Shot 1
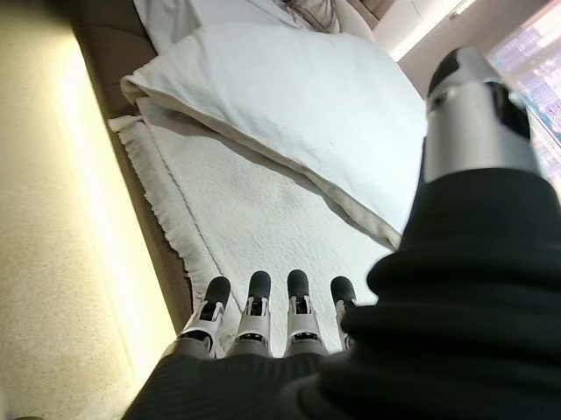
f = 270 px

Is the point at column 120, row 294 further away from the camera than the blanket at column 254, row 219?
yes
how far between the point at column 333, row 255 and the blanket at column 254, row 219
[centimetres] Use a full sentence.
Taking depth into account, the point at column 333, row 255 and the blanket at column 254, row 219 are 15.5 centimetres apart.
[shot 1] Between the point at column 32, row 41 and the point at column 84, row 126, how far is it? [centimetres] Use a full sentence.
The 3D distance between the point at column 84, row 126 and the point at column 32, row 41 comes to 28.1 centimetres.
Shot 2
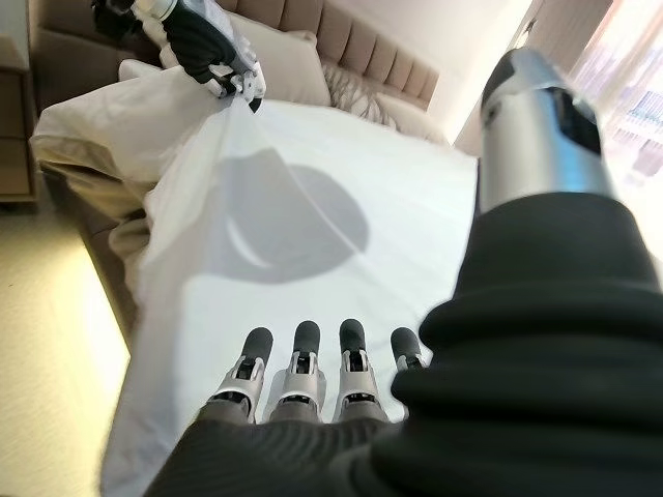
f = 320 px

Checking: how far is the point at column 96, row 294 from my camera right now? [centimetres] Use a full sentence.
By my estimate, the point at column 96, row 294 is 63.1 centimetres from the camera.
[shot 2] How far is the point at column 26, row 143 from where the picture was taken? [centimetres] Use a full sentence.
The camera is separated from the point at column 26, row 143 by 70.1 centimetres.
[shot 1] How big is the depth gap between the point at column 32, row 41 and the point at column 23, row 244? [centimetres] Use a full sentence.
The depth of the point at column 32, row 41 minus the depth of the point at column 23, row 244 comes out to 19.2 centimetres.
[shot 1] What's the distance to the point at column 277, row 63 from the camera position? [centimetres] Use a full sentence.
From where the picture was taken, the point at column 277, row 63 is about 55.1 centimetres away.
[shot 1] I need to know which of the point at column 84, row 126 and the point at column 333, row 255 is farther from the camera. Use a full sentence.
Between the point at column 84, row 126 and the point at column 333, row 255, the object deeper in the scene is the point at column 84, row 126.
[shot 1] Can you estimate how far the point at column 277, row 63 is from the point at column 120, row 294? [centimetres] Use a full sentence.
The distance separating the point at column 120, row 294 and the point at column 277, row 63 is roughly 59.4 centimetres.
